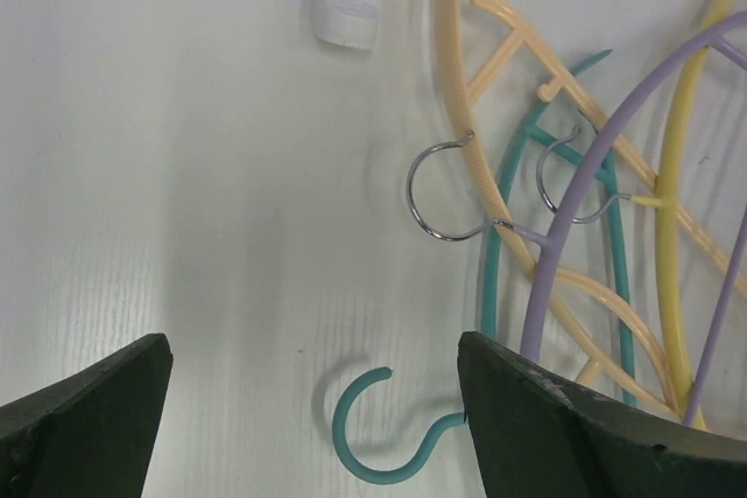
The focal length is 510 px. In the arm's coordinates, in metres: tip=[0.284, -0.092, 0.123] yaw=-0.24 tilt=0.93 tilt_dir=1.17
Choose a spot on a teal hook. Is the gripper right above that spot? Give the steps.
Teal hook: pixel (378, 477)
Where the gripper would land: (269, 324)
Gap right in the picture ≈ 0.053 m
Gap up in the picture ≈ -0.078 m
Picture right, in the arm's axes = (cos(yaw), sin(yaw)) = (cos(-0.24), sin(-0.24)) = (0.971, -0.238)
Picture up, in the arm's axes = (-sin(yaw), cos(yaw)) = (0.238, 0.971)
Move = gap right * picture right + gap up * picture up = 0.053 * (0.971, -0.238) + (-0.078) * (0.238, 0.971) = (0.033, -0.088) m
Target = tip + move = (0.284, -0.092) + (0.033, -0.088) = (0.317, -0.180) m
Length of the move = sqrt(0.033^2 + (-0.088)^2) = 0.094 m
Lined up (within 0.02 m)? 0.094 >= 0.02, so no
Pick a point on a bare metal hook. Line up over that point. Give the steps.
Bare metal hook: pixel (531, 236)
Where the gripper would land: (269, 324)
Gap right in the picture ≈ 0.145 m
Gap up in the picture ≈ 0.046 m
Picture right, in the arm's axes = (cos(yaw), sin(yaw)) = (cos(-0.24), sin(-0.24)) = (0.971, -0.238)
Picture up, in the arm's axes = (-sin(yaw), cos(yaw)) = (0.238, 0.971)
Move = gap right * picture right + gap up * picture up = 0.145 * (0.971, -0.238) + 0.046 * (0.238, 0.971) = (0.152, 0.010) m
Target = tip + move = (0.284, -0.092) + (0.152, 0.010) = (0.436, -0.082) m
Length of the move = sqrt(0.152^2 + 0.010^2) = 0.152 m
Already lined up (within 0.02 m)? 0.152 >= 0.02, so no
